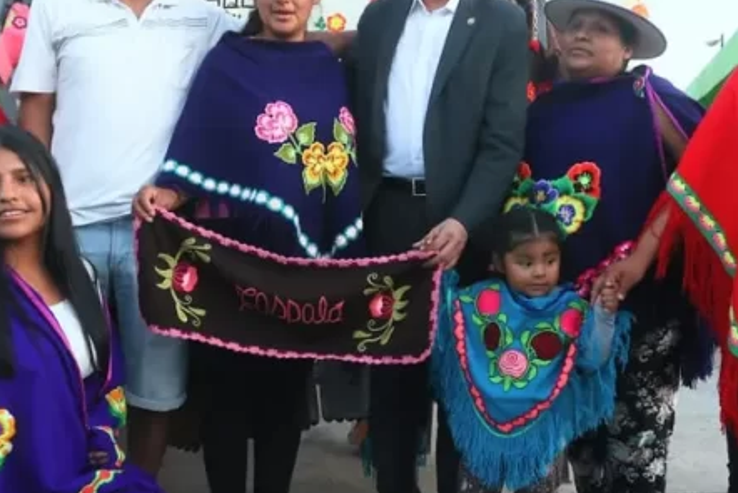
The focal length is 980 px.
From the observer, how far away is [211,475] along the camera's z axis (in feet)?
10.0

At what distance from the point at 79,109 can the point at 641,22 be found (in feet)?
5.35

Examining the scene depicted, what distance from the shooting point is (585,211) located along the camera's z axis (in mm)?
2818

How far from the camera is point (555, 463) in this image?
2.73 m

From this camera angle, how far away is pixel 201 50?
2972 millimetres

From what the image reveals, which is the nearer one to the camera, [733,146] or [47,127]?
[733,146]

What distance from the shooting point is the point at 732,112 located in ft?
7.97

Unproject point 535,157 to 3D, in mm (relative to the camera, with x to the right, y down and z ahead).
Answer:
(493, -264, 2923)

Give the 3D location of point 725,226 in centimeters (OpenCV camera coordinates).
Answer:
(87, -5, 242)

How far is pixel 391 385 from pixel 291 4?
1.18 meters

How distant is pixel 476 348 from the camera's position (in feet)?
9.16

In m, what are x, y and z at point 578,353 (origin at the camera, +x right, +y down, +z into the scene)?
(0.57, 0.29, 2.70)

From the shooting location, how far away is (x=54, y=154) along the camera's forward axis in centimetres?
287

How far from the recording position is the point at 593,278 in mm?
2789

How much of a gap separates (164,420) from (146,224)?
634mm

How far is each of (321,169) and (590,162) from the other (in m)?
0.77

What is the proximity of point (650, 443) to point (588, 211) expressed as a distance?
69 cm

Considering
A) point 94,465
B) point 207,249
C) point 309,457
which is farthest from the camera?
point 309,457

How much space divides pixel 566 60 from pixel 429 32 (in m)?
0.42

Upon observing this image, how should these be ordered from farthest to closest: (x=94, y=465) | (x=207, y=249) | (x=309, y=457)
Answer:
1. (x=309, y=457)
2. (x=207, y=249)
3. (x=94, y=465)

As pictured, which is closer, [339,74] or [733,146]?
[733,146]

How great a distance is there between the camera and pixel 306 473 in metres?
4.29
